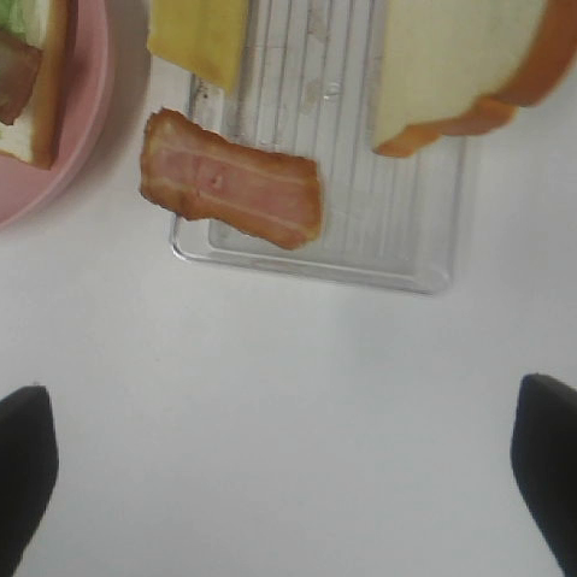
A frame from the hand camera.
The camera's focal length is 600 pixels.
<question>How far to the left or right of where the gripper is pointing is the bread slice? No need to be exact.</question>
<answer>Around 7cm to the right.</answer>
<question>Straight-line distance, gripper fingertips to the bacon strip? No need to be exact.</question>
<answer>About 19cm from the bacon strip.</answer>
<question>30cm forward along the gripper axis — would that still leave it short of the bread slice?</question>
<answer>no</answer>
